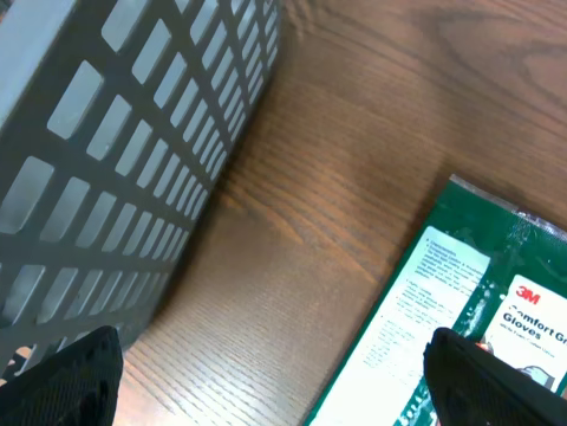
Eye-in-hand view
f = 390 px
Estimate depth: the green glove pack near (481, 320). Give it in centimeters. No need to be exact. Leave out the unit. 28
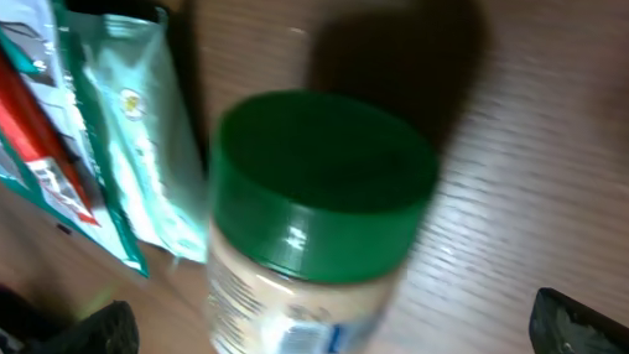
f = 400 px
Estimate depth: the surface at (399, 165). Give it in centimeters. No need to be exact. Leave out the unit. 11
